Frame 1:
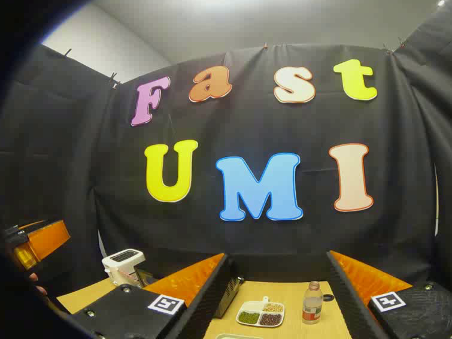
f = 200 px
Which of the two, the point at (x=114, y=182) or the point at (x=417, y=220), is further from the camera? The point at (x=114, y=182).
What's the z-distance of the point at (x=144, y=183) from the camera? 931 mm.
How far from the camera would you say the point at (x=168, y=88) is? 979 mm.
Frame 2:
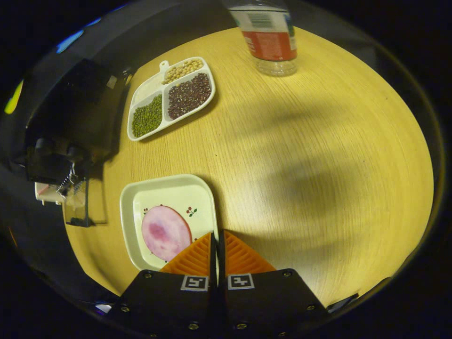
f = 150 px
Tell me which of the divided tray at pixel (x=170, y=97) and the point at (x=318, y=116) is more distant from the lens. The divided tray at pixel (x=170, y=97).
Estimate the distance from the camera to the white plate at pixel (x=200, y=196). 153 mm.
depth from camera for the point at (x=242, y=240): 133 mm.
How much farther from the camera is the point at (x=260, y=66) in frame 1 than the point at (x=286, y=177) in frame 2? 683 mm.
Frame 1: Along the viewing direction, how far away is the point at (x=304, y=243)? 660 mm.
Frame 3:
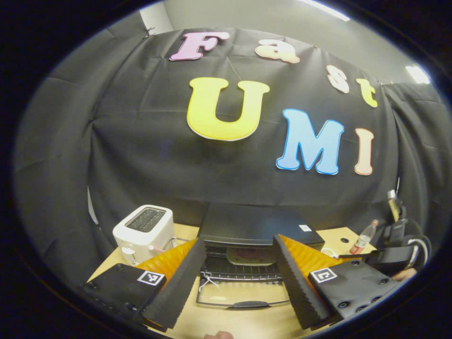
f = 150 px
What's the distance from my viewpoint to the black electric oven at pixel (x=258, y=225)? 406 mm.
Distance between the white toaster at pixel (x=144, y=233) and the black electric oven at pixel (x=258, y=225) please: 327 mm.
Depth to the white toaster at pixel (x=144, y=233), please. 329 mm.
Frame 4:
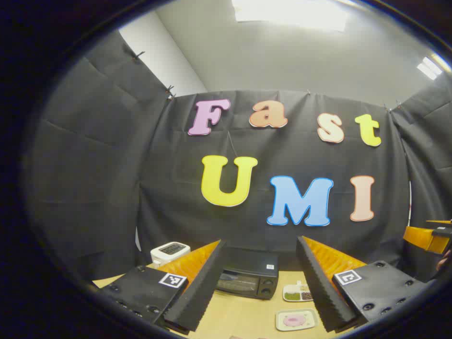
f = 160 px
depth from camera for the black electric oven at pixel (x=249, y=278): 462 mm.
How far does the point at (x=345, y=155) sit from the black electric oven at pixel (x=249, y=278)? 968 mm.
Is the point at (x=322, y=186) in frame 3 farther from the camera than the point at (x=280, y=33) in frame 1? No.
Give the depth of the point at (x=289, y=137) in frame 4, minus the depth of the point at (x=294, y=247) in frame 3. 804 mm.
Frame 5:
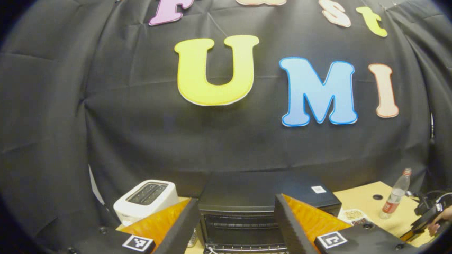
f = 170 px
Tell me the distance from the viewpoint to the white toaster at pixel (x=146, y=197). 423 mm.
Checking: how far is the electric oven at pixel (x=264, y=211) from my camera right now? 317 mm.
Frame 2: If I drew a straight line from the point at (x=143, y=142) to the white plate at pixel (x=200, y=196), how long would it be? 133 mm.
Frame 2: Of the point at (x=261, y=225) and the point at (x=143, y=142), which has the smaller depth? The point at (x=261, y=225).
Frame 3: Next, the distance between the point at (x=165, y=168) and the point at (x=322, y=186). 753 mm.
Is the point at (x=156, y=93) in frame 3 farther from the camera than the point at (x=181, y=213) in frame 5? Yes.
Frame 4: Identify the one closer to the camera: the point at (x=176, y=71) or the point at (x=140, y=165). The point at (x=140, y=165).
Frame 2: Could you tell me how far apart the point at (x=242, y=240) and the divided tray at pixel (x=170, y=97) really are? 222 mm.
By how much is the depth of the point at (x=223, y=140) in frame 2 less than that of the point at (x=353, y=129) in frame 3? 465 mm.
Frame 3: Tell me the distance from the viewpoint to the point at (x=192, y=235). 596 mm.
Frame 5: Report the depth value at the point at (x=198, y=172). 670 mm.
